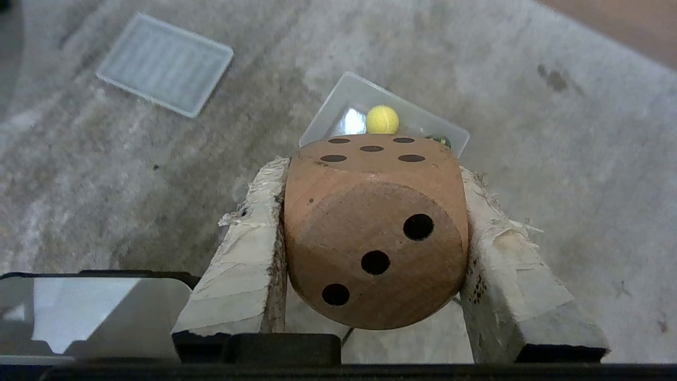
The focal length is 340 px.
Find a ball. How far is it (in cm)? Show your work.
Pixel: (382, 115)
Endpoints: (366, 119), (398, 119)
Size in the image = 398 - 366 = 32 px
True size: about 6.2 cm
Depth = focal length * true size / size in the image = 340 * 6.2 / 32 = 65.9 cm
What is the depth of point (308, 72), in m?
0.742
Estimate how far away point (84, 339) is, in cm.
39.3
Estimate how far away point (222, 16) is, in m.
0.793
